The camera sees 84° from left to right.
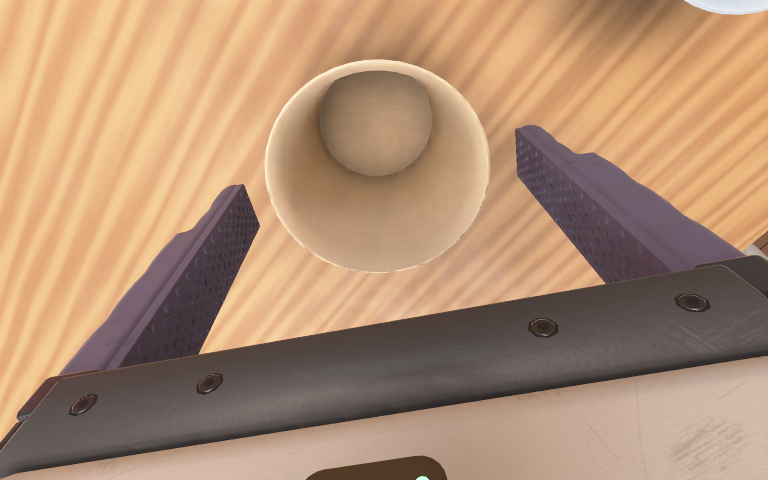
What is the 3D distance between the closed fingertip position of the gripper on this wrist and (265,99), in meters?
0.084

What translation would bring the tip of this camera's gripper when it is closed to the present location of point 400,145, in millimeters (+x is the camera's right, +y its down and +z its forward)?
(11, -25, 39)

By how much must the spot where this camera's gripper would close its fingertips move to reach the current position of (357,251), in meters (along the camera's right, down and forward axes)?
(-0.010, 0.034, -0.016)

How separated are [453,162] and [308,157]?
0.231 ft

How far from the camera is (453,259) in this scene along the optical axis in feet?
0.945

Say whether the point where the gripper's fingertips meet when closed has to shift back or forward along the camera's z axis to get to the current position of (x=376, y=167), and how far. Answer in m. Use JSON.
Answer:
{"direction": "forward", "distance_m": 0.045}

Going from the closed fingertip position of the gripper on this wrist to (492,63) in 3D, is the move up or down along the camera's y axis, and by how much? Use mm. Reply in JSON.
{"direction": "up", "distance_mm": 65}

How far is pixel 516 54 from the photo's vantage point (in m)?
0.226

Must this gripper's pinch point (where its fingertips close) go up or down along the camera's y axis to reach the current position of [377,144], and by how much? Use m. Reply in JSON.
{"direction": "up", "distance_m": 0.025}

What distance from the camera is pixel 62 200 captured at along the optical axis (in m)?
0.259

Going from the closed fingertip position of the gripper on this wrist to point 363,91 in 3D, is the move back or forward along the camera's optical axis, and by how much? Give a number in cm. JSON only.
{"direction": "forward", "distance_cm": 2.4}

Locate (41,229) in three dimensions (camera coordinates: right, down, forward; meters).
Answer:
(-0.215, -0.007, 0.269)

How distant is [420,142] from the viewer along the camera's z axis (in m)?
0.244

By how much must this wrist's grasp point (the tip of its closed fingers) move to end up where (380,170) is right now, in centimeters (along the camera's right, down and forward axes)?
(-0.1, -1.2, 4.6)

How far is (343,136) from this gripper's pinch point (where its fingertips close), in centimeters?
5.1

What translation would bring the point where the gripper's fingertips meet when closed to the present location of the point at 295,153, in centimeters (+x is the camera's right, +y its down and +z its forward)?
(-3.8, -0.9, -1.6)

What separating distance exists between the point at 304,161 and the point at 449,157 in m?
0.069

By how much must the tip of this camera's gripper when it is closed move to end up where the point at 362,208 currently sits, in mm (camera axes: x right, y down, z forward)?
(-10, 13, 15)

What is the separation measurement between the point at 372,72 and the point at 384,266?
10.7 cm

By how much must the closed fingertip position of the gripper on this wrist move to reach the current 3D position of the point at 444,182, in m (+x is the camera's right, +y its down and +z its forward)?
(0.030, 0.002, -0.002)
